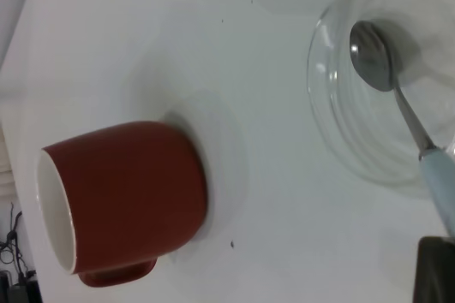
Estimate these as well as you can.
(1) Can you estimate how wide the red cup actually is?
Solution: 4.4 inches
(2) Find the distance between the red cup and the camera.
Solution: 12.2 inches
